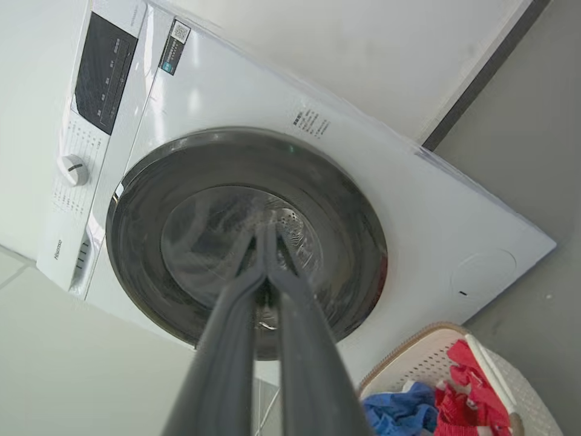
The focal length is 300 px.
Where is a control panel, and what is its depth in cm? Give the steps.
Position in the image: (104, 72)
Opposite edges: (88, 121), (115, 25)
Size in the image = √((115 − 88)² + (121 − 25)²) = 100 px
Physical size ≈ 14.8 cm
Depth = focal length × physical size ÷ size in the image = 300 × 14.8 ÷ 100 = 44.4 cm
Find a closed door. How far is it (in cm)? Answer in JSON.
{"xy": [354, 242], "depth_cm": 46.7}
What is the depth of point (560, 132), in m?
0.598
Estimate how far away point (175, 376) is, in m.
1.226
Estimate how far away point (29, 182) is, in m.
1.165
